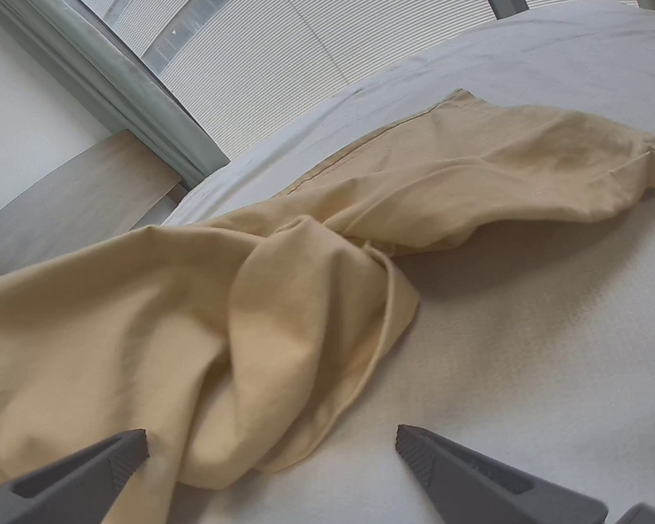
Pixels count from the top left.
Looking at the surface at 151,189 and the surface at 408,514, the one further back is the surface at 151,189.
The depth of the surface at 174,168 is 116.7 centimetres.
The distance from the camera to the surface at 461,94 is 25.2 centimetres.
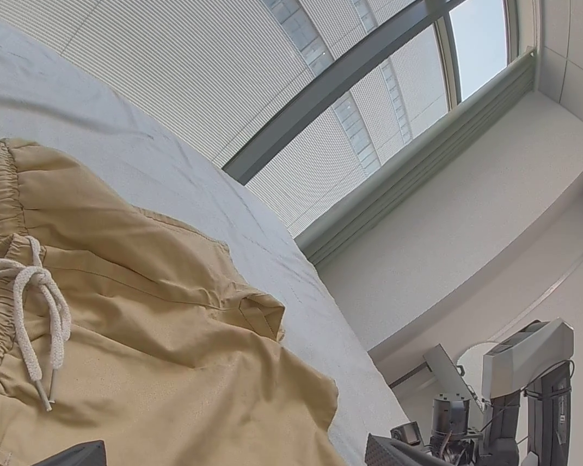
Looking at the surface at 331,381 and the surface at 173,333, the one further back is the surface at 331,381.
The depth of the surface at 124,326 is 20.2 centimetres.
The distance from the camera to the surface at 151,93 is 107.6 centimetres.
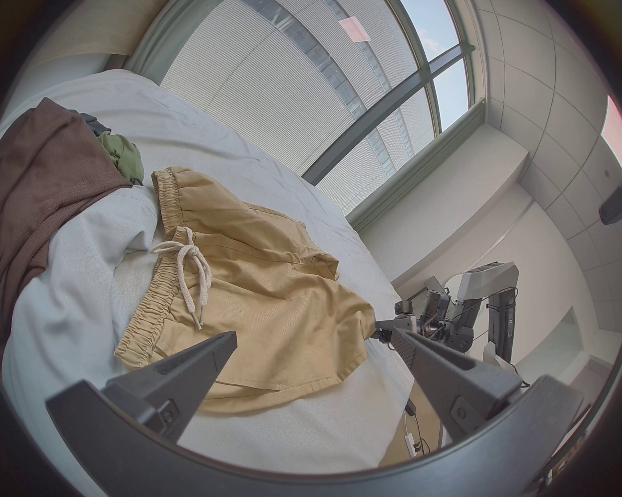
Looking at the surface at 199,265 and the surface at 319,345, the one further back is the surface at 319,345.
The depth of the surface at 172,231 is 18.1 centimetres.
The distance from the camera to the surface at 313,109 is 105.8 centimetres.
